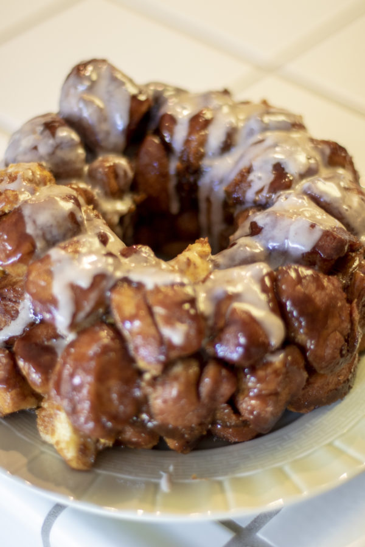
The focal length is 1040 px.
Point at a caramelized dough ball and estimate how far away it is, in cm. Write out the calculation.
Position in the image: (97, 382)
Edge pixels: (92, 326), (101, 437)
Span in the image = sqrt((101 - 92)^2 + (437 - 326)^2) = 111 px
True span ≈ 5.2 cm
Depth = focal length * true span / span in the image = 1040 * 5.2 / 111 = 48.7 cm
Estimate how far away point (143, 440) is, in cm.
51.8
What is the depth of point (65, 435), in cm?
51.0
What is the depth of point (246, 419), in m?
0.512
